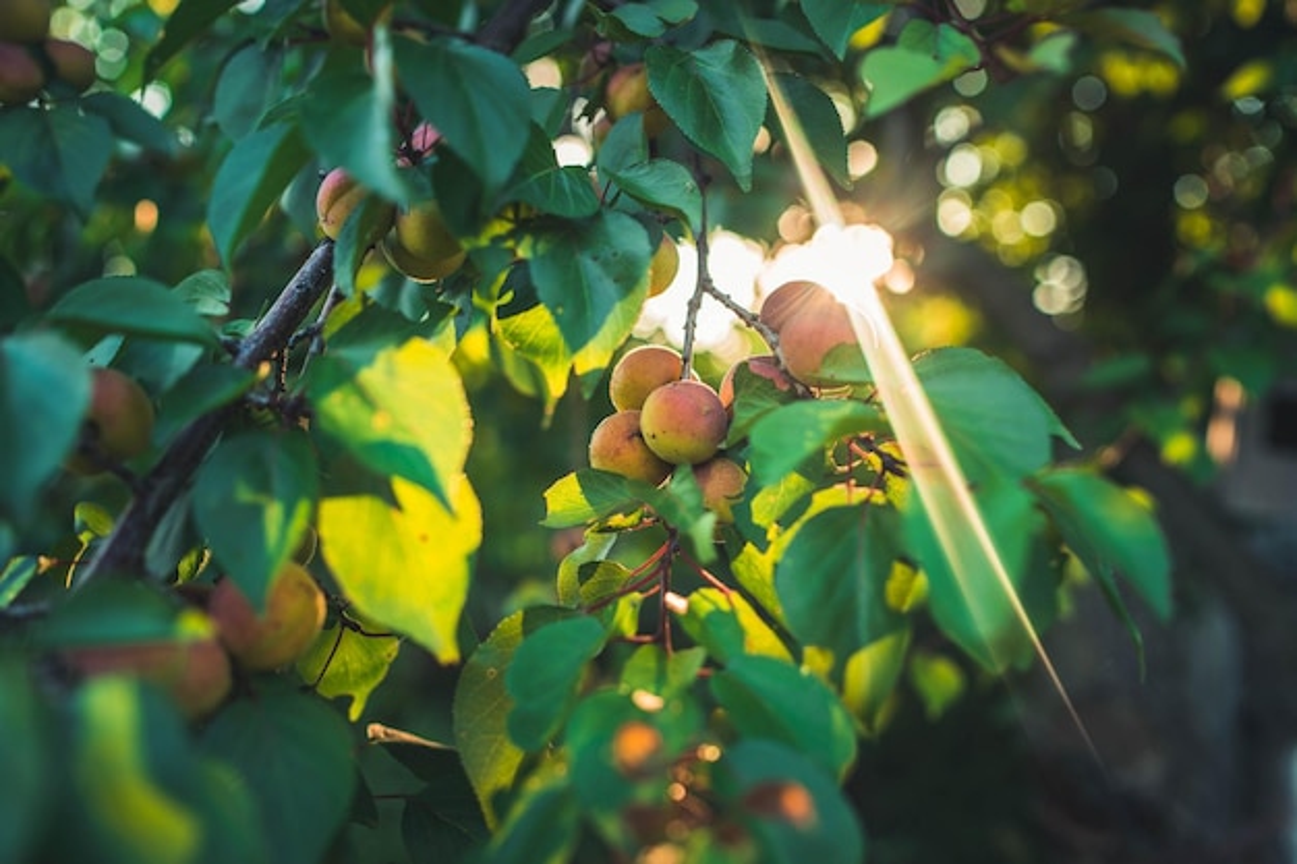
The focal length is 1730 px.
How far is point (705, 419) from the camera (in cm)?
62.9
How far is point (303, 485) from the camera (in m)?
0.515
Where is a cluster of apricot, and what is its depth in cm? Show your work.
Location: (218, 643)
Opposite edges: (75, 672), (324, 606)
Size in the image = √((324 - 75)² + (672 - 606)²) = 258 px
True size ≈ 7.9 cm
Distance from the camera = focal length · true size / size in the image = 1730 · 7.9 / 258 = 53.0 cm
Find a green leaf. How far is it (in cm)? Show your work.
Location: (494, 707)
Opposite edges: (487, 823), (516, 612)
Size in the image = √((516 - 487)² + (823 - 612)²) = 213 px
True size ≈ 7.5 cm
Distance from the camera = focal length · true size / size in the image = 1730 · 7.5 / 213 = 60.9 cm
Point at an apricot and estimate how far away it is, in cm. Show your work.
Location: (164, 670)
Opposite edges: (65, 651), (233, 682)
Size in the image = √((233 - 65)² + (682 - 651)²) = 171 px
True size ≈ 5.0 cm
Distance from the camera = focal length · true size / size in the image = 1730 · 5.0 / 171 = 50.6 cm
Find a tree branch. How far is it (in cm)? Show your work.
Location: (206, 427)
Opposite edges: (81, 585), (330, 241)
Size in the image = √((330 - 81)² + (585 - 241)²) = 425 px
True size ≈ 13.7 cm
Distance from the camera = focal length · true size / size in the image = 1730 · 13.7 / 425 = 55.8 cm
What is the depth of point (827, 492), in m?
0.601
